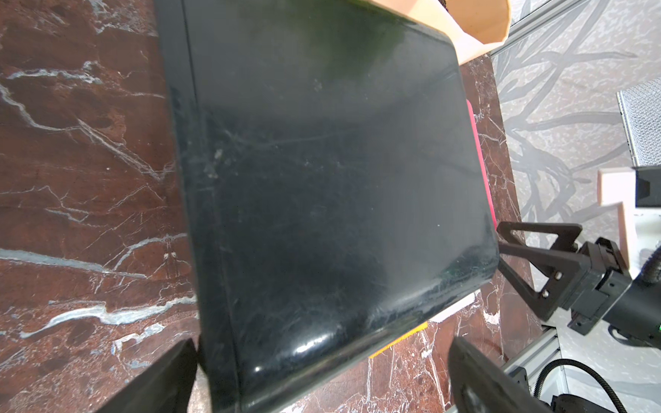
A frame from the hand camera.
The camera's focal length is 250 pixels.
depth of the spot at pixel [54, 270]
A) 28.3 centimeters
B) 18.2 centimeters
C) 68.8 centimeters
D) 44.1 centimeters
B)
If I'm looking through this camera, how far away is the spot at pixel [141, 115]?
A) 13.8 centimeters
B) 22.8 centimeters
B)
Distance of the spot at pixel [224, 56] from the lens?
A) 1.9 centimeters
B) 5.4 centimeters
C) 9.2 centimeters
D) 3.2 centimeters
C)
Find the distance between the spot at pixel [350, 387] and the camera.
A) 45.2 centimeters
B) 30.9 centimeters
B)
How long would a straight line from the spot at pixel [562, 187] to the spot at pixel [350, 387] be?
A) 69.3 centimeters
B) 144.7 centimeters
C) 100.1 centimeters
A)
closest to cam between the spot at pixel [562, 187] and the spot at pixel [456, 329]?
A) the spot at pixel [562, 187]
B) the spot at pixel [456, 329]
B)
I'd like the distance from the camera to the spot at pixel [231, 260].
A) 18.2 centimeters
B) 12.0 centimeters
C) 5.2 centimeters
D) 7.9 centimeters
D)
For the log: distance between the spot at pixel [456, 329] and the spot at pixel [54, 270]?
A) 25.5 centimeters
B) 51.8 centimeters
B)
